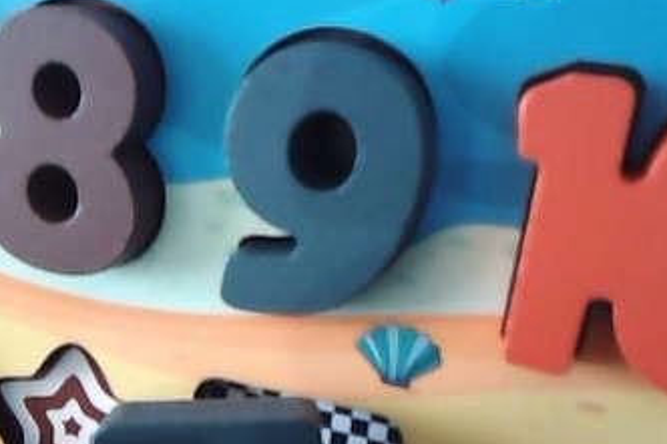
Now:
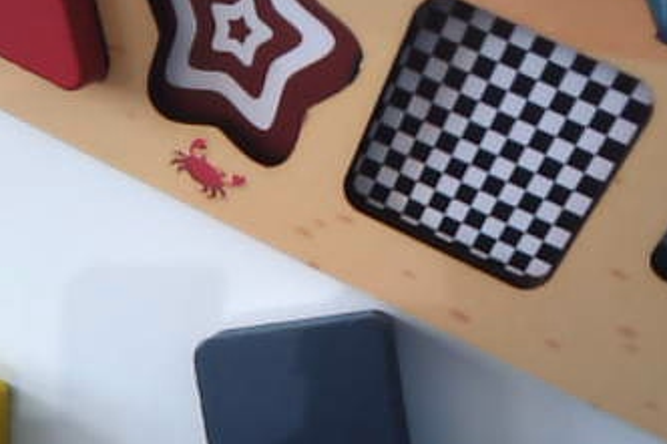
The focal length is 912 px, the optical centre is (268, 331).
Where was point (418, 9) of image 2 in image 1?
[198, 390]
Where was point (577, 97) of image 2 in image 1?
[348, 433]
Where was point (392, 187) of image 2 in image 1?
out of view
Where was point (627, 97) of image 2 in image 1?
[387, 426]
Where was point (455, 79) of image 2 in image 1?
hidden
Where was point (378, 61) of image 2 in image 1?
hidden
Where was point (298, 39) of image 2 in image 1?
hidden
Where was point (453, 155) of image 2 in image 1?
out of view
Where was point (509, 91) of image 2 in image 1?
hidden
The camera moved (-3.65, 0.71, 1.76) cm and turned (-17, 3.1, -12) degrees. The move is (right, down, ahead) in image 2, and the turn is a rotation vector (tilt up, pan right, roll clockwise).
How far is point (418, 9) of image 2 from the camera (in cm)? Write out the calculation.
Same point in image 1: (198, 390)
Lens distortion: small
Without the rotation = (198, 390) rotated by (17, -3.1, 12) degrees = (163, 95)
Disparity in x = 163 - 418 = -255 px
Pixels from centre = 163 - 268 = -105 px
Depth = (focal length × move right - pixels from centre × move ahead) / disparity = (912 × (-3.65) - (-105) × 1.76) / (-255) = (-3328.8 - (-184.8)) / (-255) = -3144 / (-255) = 12.3 cm
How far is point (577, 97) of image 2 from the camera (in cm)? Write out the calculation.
Same point in image 1: (348, 433)
Lens distortion: small
Without the rotation = (348, 433) rotated by (17, -3.1, 12) degrees = (304, 172)
Disparity in x = 304 - 577 = -273 px
Pixels from centre = 304 - 268 = 36 px
Depth = (focal length × move right - pixels from centre × move ahead) / disparity = (912 × (-3.65) - 36 × 1.76) / (-273) = (-3328.8 - 63.36) / (-273) = -3392.16 / (-273) = 12.4 cm
